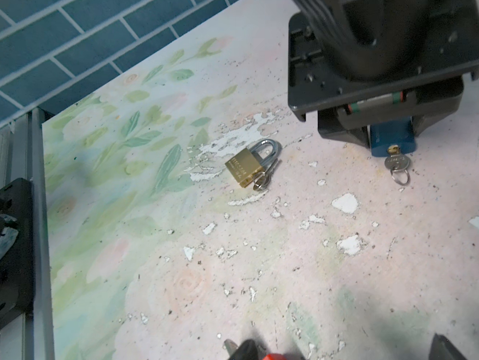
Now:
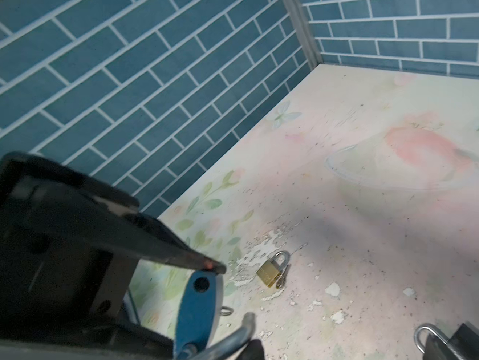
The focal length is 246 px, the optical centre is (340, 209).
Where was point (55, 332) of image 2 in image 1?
moved
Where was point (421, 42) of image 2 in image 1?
out of view
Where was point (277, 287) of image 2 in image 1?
[255, 188]
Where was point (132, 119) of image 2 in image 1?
out of view
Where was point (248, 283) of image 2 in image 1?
[211, 178]
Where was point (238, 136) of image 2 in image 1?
[228, 1]
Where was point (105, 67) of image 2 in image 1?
out of view
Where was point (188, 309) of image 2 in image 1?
moved
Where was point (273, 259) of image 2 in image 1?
[255, 150]
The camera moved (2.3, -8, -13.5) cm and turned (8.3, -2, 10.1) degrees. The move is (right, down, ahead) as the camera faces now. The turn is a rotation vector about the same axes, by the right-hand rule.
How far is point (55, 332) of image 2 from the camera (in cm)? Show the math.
In image 1: it moved, so can't triangulate
Depth: about 11.4 cm
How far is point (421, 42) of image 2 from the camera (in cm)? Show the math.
In image 1: out of view, so can't triangulate
Depth: about 53.6 cm
